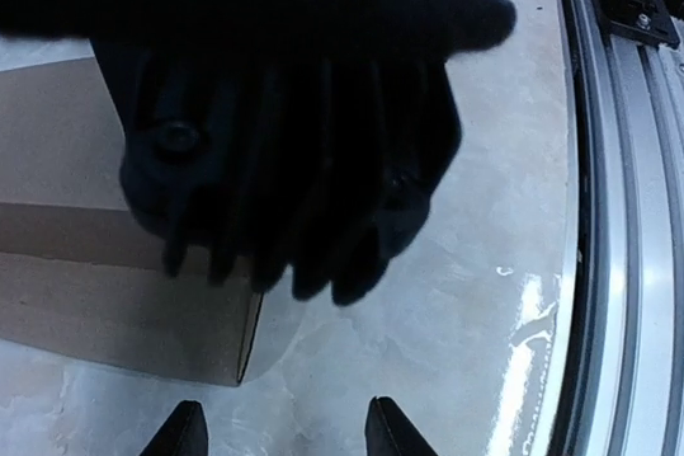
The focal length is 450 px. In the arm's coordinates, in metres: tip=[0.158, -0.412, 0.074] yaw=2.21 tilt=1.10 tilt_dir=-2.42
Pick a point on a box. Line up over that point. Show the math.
Box: at (53, 271)
Spot straight below the gripper: (312, 442)
Gap right in the image: about -0.127 m
Gap up in the image: about 0.079 m
Image right, in the arm's axes = (cos(yaw), sin(yaw)) = (cos(2.21), sin(2.21)) = (-0.597, 0.803)
Image up, in the arm's axes = (-sin(yaw), cos(yaw)) = (-0.803, -0.597)
Move = gap right * image right + gap up * image up = -0.127 * (-0.597, 0.803) + 0.079 * (-0.803, -0.597) = (0.012, -0.149) m
Target = tip + move = (0.158, -0.412) + (0.012, -0.149) = (0.170, -0.561) m
Distance to move = sqrt(0.012^2 + (-0.149)^2) = 0.149 m
Lined up before the move (within 0.02 m)? 0.149 >= 0.02, so no
